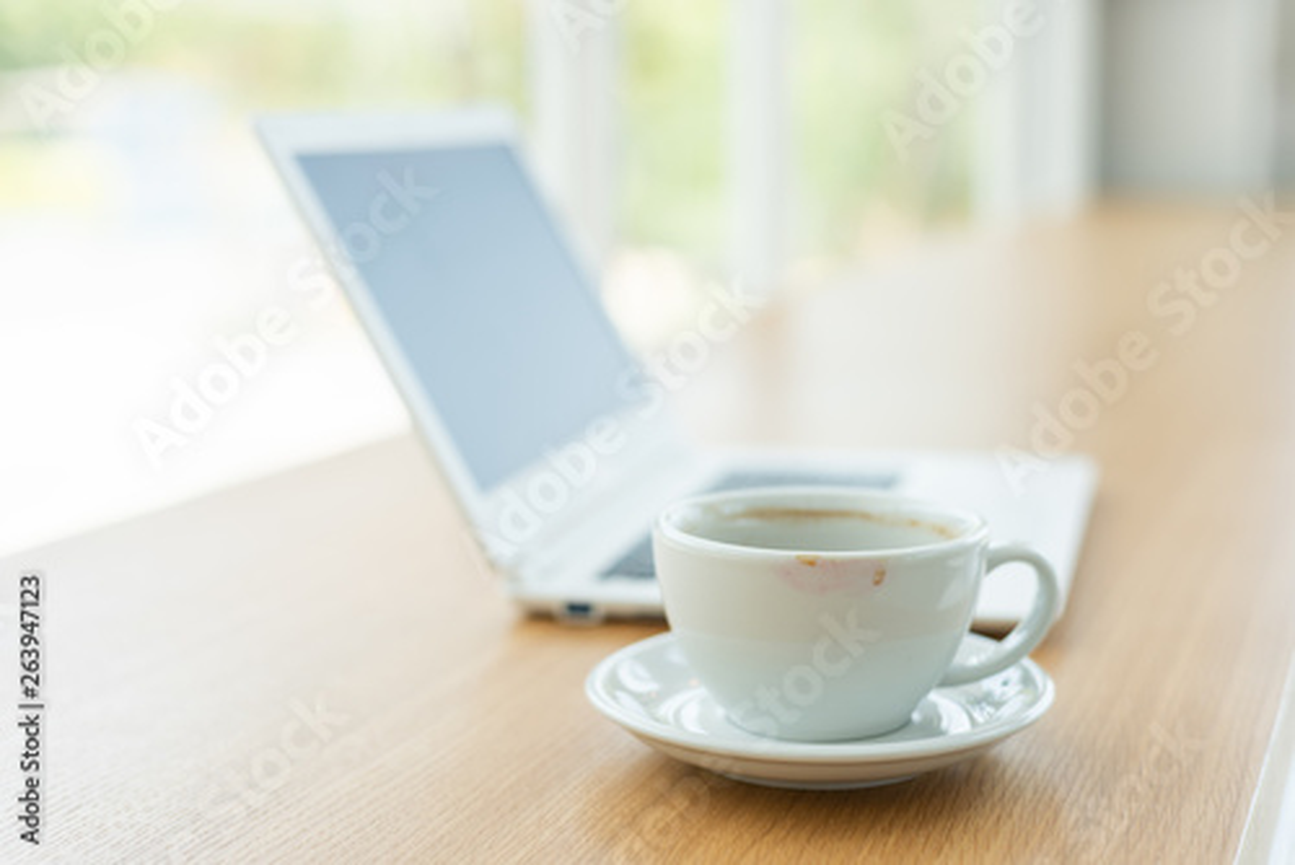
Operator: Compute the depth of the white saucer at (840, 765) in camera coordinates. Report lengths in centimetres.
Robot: Roughly 83.3 cm from the viewpoint.
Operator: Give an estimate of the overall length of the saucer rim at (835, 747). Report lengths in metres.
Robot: around 0.145 m
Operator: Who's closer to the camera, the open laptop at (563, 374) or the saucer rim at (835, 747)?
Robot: the saucer rim
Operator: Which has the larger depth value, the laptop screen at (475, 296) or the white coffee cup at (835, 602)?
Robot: The laptop screen is more distant.
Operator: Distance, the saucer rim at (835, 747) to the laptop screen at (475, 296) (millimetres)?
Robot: Around 371 mm, point to point.
